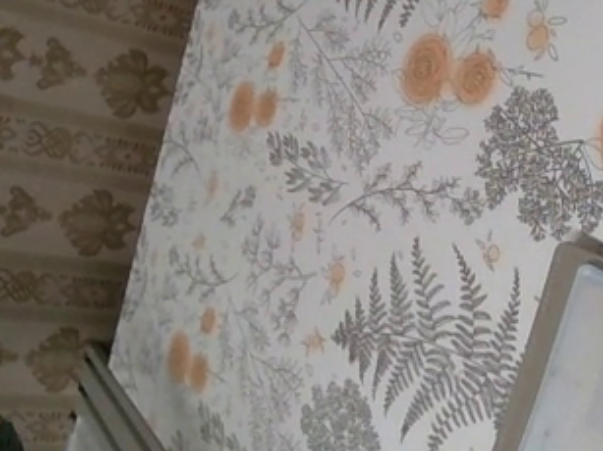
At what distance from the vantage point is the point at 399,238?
410 millimetres

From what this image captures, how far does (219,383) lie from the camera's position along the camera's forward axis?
56.3 cm

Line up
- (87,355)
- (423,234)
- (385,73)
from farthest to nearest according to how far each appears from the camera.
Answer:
(87,355) → (385,73) → (423,234)

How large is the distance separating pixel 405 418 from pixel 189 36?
511 millimetres

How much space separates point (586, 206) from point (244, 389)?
0.969ft

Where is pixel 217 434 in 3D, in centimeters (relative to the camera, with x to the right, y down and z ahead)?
(-5.6, 14.3, 55.5)

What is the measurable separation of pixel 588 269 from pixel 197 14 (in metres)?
0.502

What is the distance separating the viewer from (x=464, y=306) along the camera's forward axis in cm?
36.2

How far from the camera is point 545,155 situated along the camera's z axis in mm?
329

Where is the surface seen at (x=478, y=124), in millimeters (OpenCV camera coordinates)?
(87, -50, 368)

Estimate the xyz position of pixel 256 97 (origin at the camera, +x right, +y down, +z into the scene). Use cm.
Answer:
(-3.3, -9.7, 57.7)

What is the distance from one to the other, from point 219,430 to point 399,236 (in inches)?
8.84

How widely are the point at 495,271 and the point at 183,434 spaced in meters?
0.336

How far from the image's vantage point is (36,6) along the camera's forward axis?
70.5 centimetres

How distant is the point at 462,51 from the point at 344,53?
0.366ft

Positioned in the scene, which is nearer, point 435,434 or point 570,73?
point 570,73

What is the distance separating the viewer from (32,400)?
0.803 metres

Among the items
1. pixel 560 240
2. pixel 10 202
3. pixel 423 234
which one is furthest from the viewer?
pixel 10 202

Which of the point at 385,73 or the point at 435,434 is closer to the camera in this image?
the point at 435,434

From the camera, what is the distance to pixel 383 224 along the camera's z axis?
42.3 cm

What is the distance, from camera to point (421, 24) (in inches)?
16.43

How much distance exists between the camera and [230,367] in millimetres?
552
